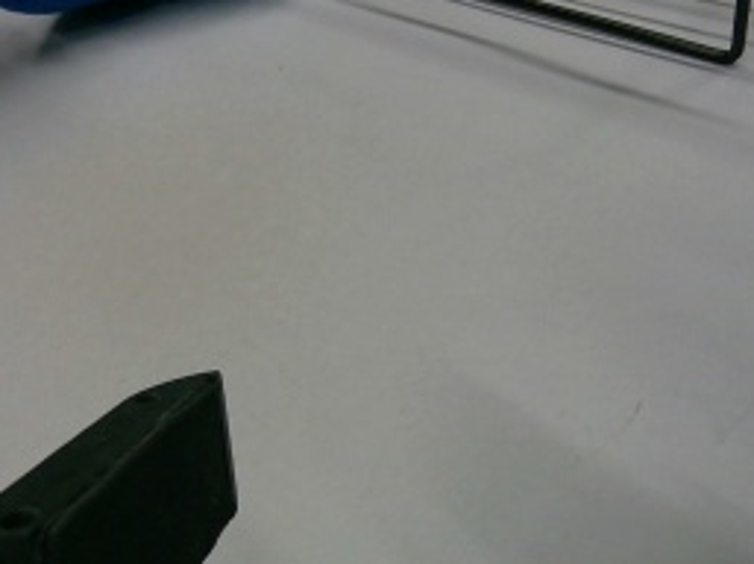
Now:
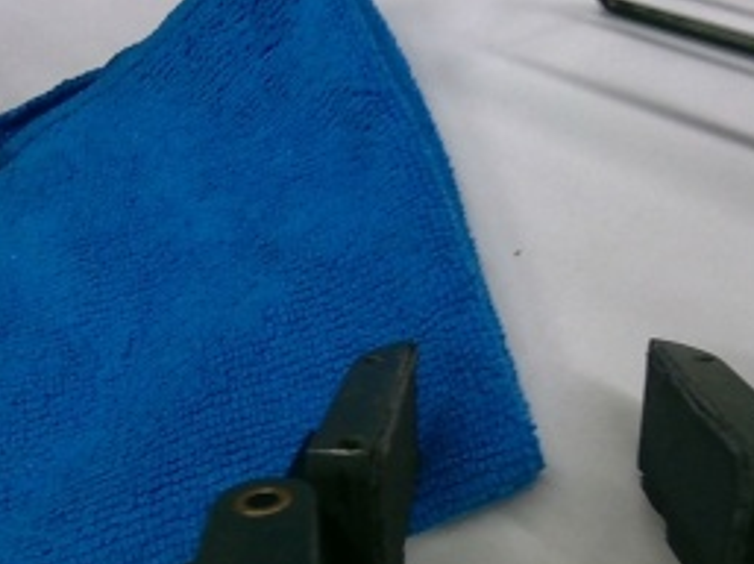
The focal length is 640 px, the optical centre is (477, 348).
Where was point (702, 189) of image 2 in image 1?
[375, 37]
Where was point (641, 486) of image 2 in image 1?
on the gripper
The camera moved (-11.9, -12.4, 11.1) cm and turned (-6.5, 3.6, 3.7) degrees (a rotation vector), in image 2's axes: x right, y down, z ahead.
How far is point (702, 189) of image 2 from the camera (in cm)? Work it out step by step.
In image 1: (375, 37)
Lens distortion: small
Without the rotation = (375, 37) rotated by (6.5, -3.6, -3.7) degrees = (301, -54)
Shift in x = 301 - 702 = -401 px
Pixels from centre = 301 - 477 = -176 px
Depth = (focal length × move right - pixels from centre × move ahead) / shift = (640 × (-11.9) - (-176) × 11.1) / (-401) = (-7616 - (-1953.6)) / (-401) = -5662.4 / (-401) = 14.1 cm
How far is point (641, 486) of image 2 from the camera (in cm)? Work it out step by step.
In image 1: it moves with the camera, so can't triangulate
Depth ≈ 11.3 cm
